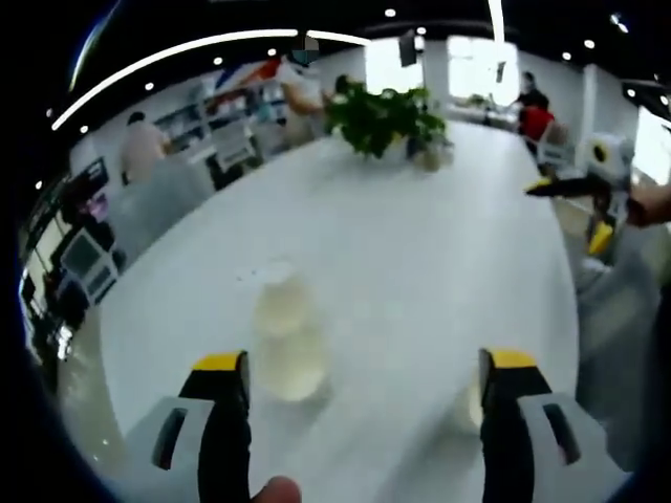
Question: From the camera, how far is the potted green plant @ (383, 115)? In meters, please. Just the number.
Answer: 0.519

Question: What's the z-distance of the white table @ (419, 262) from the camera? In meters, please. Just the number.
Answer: 0.383

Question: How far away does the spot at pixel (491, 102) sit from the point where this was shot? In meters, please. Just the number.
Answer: 2.023

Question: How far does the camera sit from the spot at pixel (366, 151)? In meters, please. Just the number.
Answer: 0.646

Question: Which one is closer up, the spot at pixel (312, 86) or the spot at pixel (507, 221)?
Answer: spot at pixel (507, 221)

